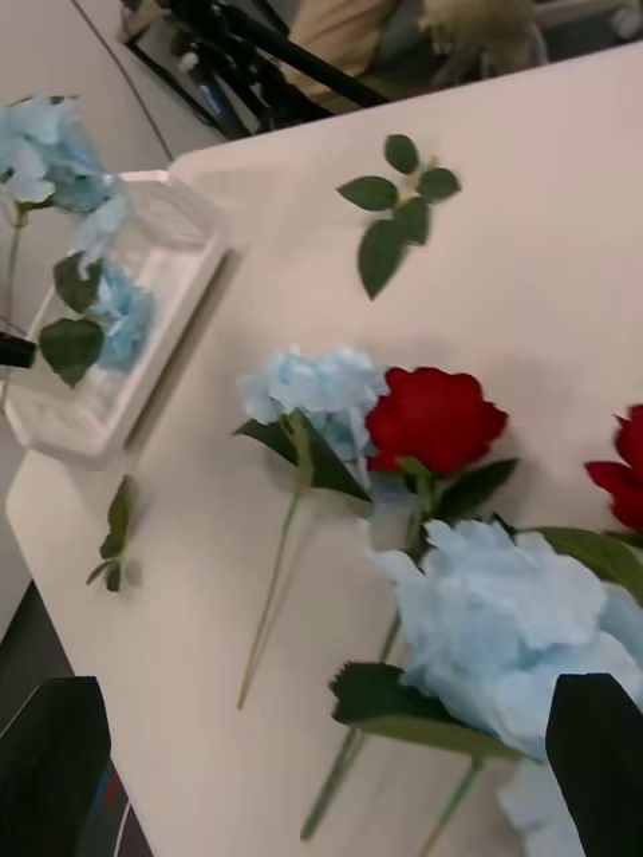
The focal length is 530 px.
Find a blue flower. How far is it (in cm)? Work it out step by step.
Pixel: (494, 632)
Edge pixels: (454, 714), (557, 554)
Size in pixels = √((557 - 454)² + (714 - 554)²) = 190 px
Actual size ≈ 7.8 cm
Depth = focal length · actual size / size in pixels = 530 · 7.8 / 190 = 21.8 cm
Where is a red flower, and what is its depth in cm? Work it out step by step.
Pixel: (438, 421)
Edge pixels: (366, 417), (505, 424)
Size in pixels = √((505 - 366)² + (424 - 417)²) = 139 px
Actual size ≈ 8.2 cm
Depth = focal length · actual size / size in pixels = 530 · 8.2 / 139 = 31.3 cm
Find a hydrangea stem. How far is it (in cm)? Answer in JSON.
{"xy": [458, 796], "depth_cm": 28.5}
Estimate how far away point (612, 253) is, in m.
0.336
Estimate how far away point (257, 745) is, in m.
0.392
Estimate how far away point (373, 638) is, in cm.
35.9
